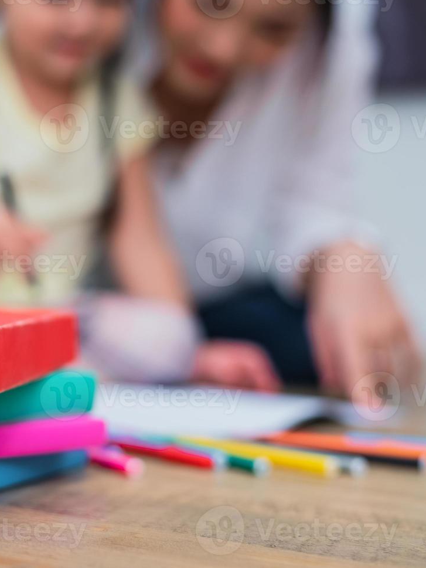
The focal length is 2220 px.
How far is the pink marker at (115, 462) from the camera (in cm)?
120.2
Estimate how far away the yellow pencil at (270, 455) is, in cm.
122.1
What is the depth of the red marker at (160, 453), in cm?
123.1
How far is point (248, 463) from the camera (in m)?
1.21
